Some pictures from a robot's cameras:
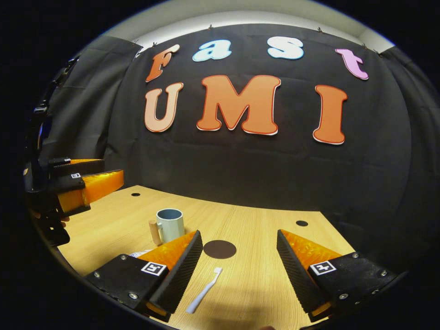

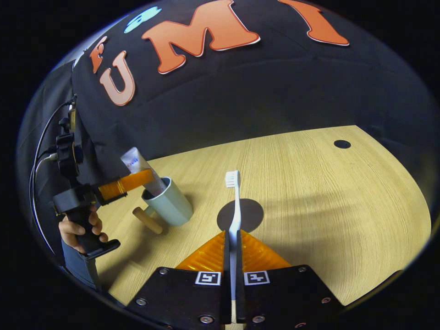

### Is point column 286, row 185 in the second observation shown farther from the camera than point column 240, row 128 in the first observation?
No.

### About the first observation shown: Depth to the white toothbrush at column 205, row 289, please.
17.2 cm.

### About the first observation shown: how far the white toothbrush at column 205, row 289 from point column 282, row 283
15.1 cm.

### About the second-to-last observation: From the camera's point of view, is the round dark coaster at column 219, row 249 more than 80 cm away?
No.

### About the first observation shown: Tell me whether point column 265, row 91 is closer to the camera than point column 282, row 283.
No.

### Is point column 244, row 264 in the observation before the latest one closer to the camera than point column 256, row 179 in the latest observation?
Yes.

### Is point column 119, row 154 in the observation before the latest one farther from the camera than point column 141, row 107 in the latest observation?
Yes.

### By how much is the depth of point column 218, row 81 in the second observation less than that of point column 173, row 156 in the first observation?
30.7 cm.

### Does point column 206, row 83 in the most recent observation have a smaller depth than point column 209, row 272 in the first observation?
No.

